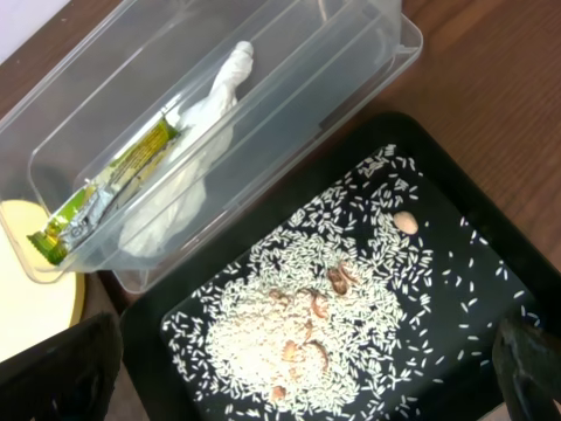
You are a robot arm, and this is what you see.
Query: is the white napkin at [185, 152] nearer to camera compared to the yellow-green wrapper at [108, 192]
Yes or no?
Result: Yes
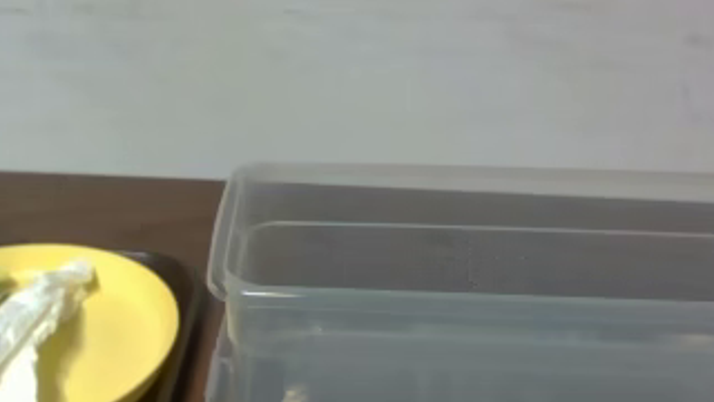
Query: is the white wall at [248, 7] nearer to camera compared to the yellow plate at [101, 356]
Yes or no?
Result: No
